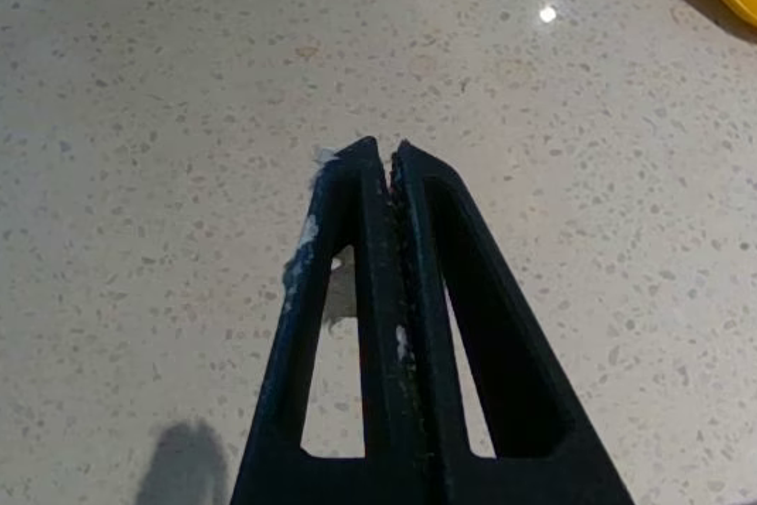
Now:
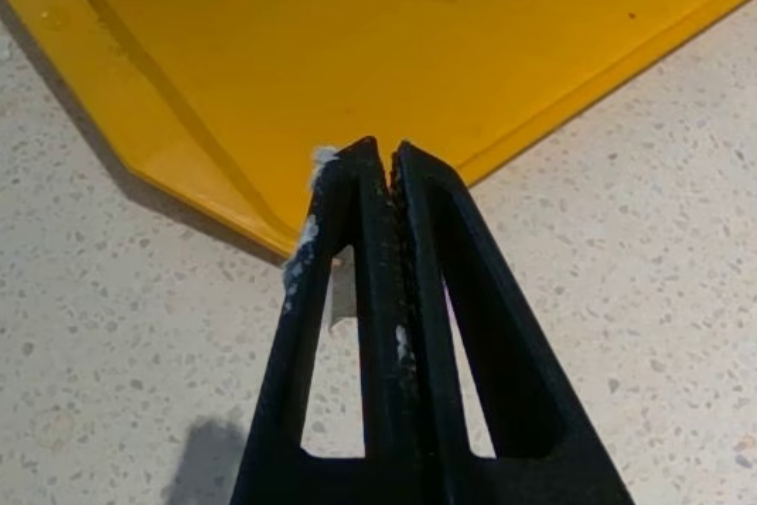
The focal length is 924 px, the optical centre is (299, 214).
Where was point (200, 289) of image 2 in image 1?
[650, 21]
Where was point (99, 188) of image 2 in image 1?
out of view
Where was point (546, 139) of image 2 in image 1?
out of view
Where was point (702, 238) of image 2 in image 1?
out of view
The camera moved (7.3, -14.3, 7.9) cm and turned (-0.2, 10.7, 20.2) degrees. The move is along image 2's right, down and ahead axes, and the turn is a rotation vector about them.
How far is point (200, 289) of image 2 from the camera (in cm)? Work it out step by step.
Match in image 1: (650, 21)
Lens distortion: small
Corrected for the turn = (650, 21) rotated by (0.2, -10.7, -20.2) degrees = (384, -49)
Disparity in y = -49 - 289 = -338 px
Pixels from centre = -49 - 214 = -263 px
Depth = (focal length · move down - pixels from centre · move ahead) / disparity = (924 · (-14.3) - (-263) · 7.9) / (-338) = (-13213.2 - (-2077.7)) / (-338) = -11135.5 / (-338) = 32.9 cm
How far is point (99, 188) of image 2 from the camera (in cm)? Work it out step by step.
Match in image 1: out of view, so can't triangulate
Estimated depth ≈ 34.4 cm
